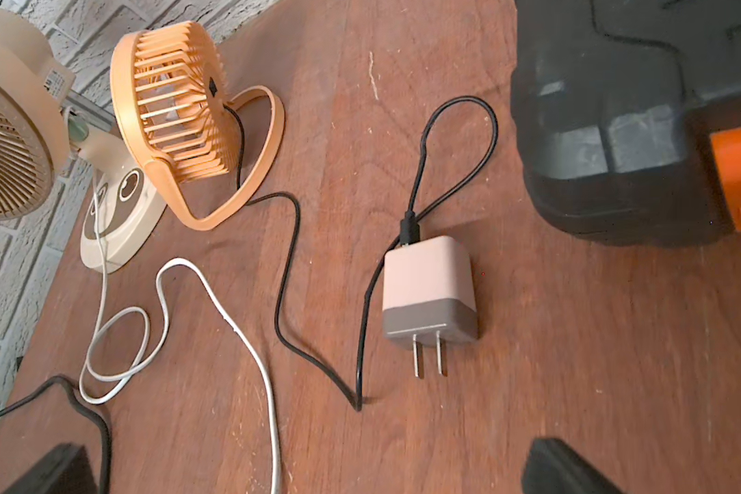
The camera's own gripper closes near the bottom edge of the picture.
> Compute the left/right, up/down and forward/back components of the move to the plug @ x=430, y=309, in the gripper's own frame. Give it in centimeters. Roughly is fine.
5 cm right, 4 cm down and 11 cm forward.
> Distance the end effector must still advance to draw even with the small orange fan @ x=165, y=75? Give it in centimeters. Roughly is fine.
About 30 cm.
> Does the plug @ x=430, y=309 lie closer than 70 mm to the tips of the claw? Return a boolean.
False
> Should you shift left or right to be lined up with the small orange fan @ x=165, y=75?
Left.
